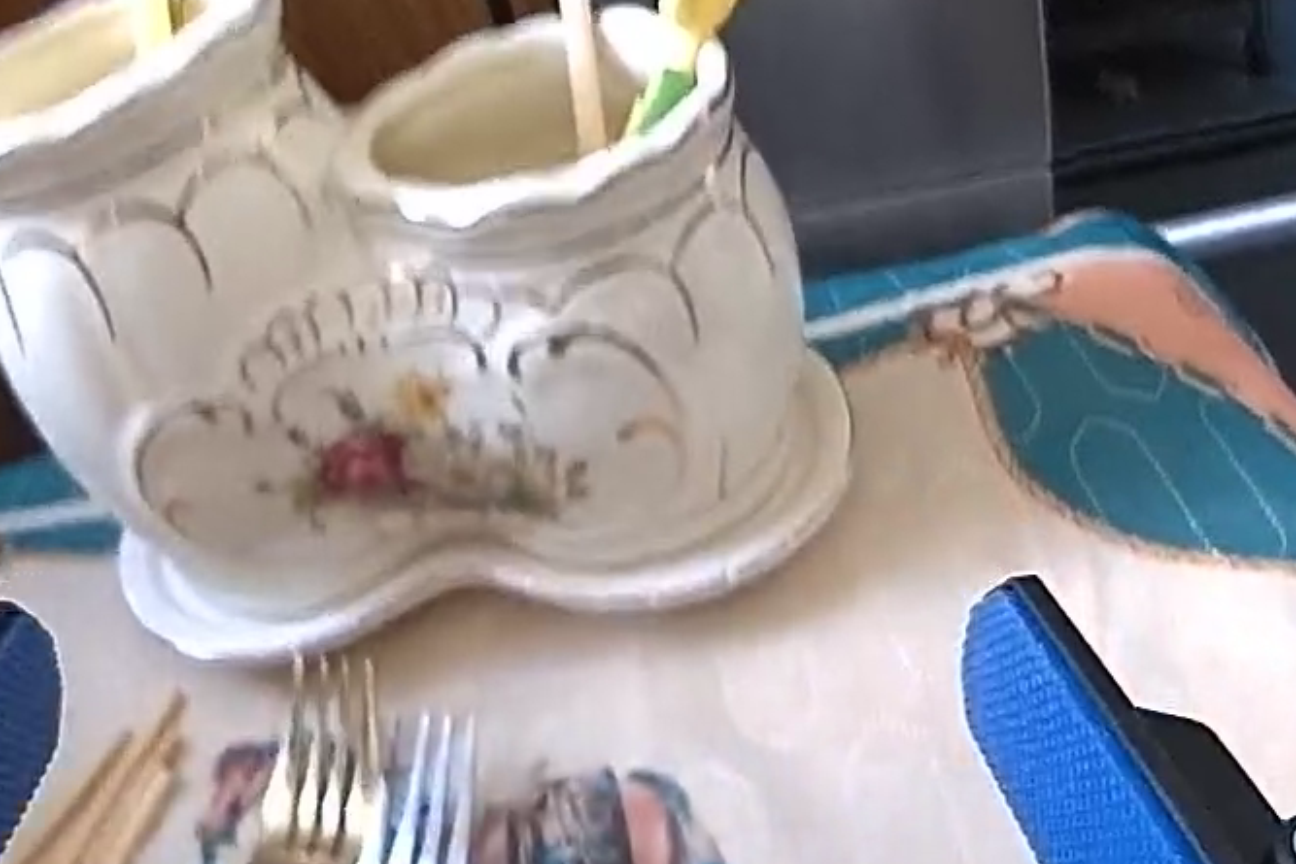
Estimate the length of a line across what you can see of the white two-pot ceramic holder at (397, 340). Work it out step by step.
Actual span ≈ 16.0 cm
Edge pixels: (24, 409), (773, 181)
Span in pixels = √((773 − 24)² + (409 − 181)²) = 783 px
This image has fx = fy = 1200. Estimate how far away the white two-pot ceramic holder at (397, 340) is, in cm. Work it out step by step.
Distance from the camera = focal length × actual span ÷ span in pixels = 1200 × 16.0 ÷ 783 = 24.5 cm
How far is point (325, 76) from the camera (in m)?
0.529
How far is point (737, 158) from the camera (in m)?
0.231
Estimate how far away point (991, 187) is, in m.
0.542
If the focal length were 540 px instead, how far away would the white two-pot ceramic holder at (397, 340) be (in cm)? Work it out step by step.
Distance from the camera = focal length × actual span ÷ span in pixels = 540 × 16.0 ÷ 783 = 11.0 cm
